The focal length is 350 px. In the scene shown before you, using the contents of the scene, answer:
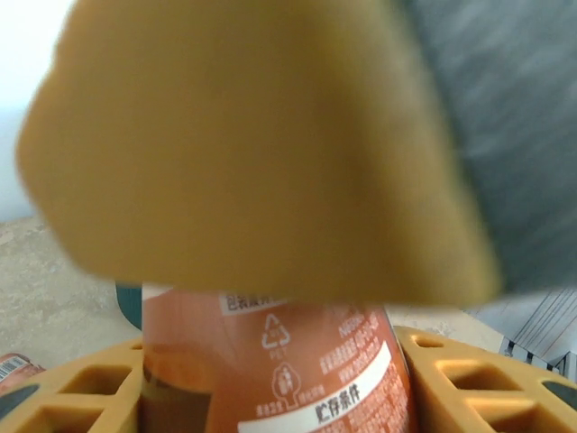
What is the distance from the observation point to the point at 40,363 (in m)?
0.381

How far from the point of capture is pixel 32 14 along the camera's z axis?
0.496 metres

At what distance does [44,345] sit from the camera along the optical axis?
1.316 ft

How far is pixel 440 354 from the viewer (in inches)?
2.76

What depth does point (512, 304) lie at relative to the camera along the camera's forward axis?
0.632 m

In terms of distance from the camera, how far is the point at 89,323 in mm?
439

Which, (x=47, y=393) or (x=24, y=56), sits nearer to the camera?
(x=47, y=393)

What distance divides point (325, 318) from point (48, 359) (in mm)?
451

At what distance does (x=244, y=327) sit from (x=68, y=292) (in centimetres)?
51.8

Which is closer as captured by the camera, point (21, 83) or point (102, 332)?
point (102, 332)

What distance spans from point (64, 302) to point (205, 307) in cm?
50.0

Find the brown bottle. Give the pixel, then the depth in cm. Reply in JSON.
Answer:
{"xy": [297, 352], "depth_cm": 5.3}

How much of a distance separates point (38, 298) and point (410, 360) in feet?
1.723

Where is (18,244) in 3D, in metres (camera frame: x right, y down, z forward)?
(-0.408, 0.045, 0.533)

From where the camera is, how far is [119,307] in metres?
0.471

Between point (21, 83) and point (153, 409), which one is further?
point (21, 83)

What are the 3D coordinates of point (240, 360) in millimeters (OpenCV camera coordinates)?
(-7, 22, 53)

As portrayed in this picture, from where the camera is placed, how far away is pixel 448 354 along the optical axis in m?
0.071
